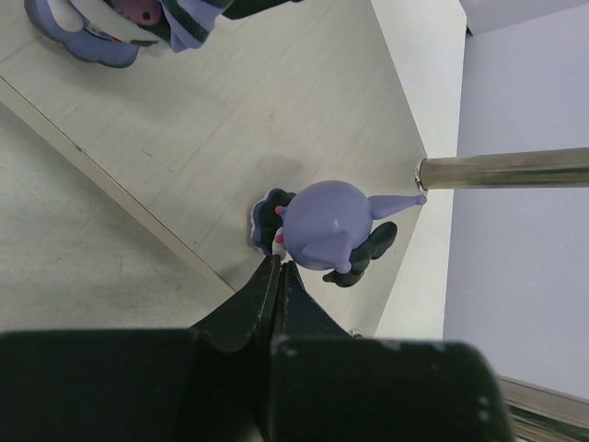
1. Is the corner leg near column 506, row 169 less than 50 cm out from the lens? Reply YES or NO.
YES
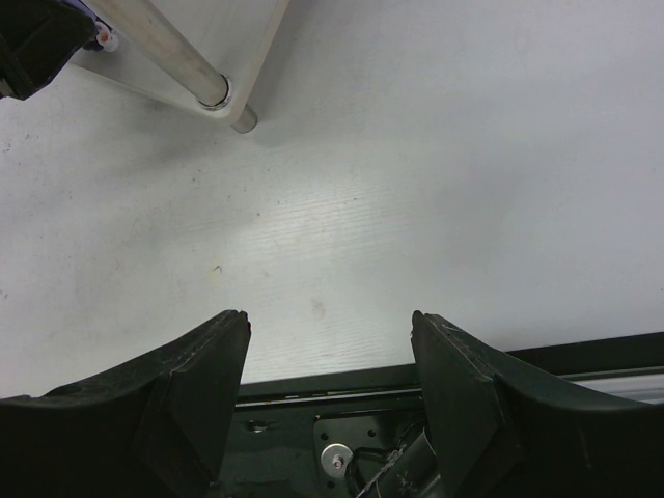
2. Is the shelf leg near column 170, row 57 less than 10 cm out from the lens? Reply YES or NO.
NO
